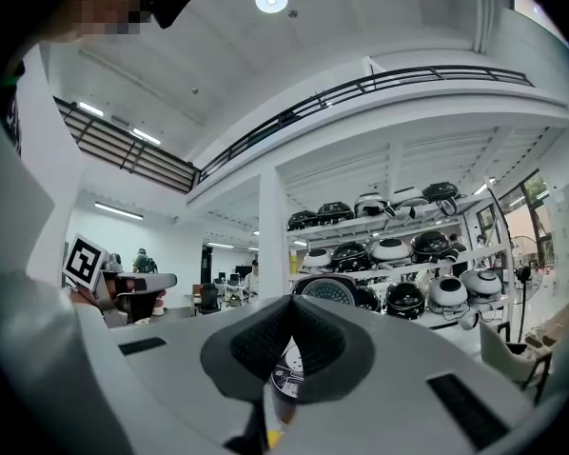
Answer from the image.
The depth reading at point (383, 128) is 1.0 m.
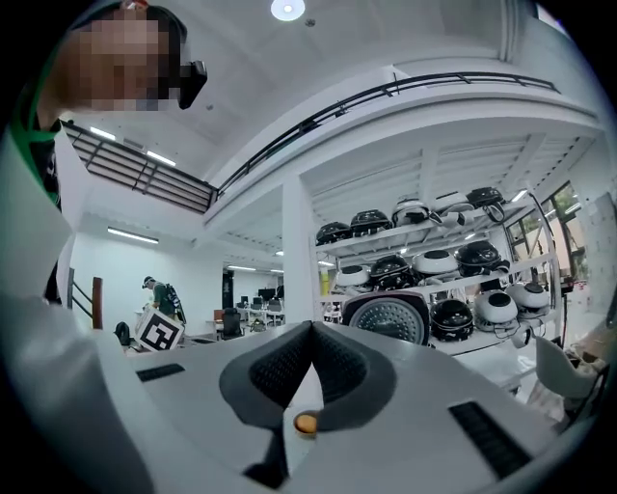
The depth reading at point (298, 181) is 1.4 m.
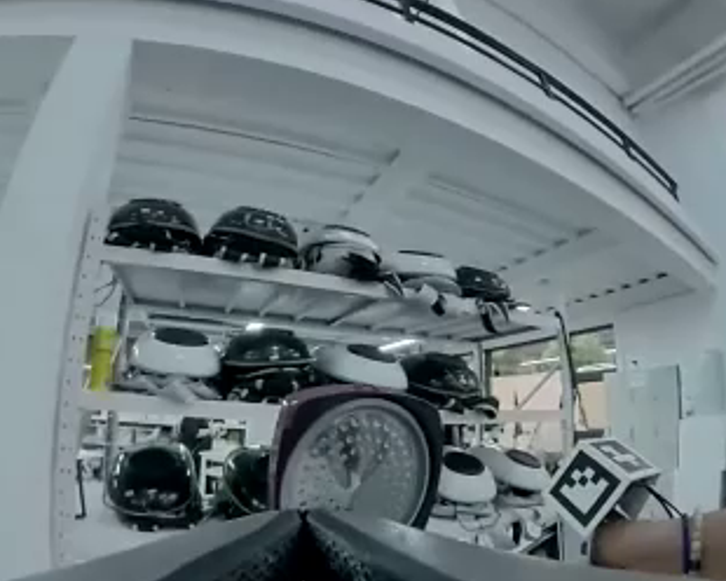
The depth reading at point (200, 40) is 1.1 m.
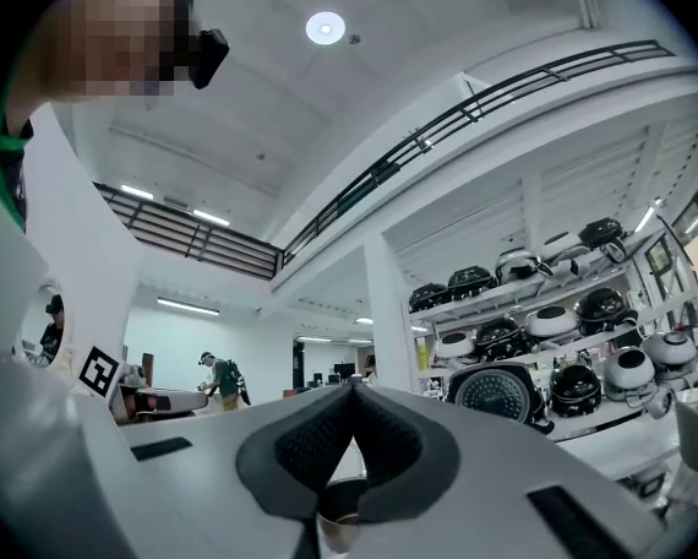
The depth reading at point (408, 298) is 1.5 m.
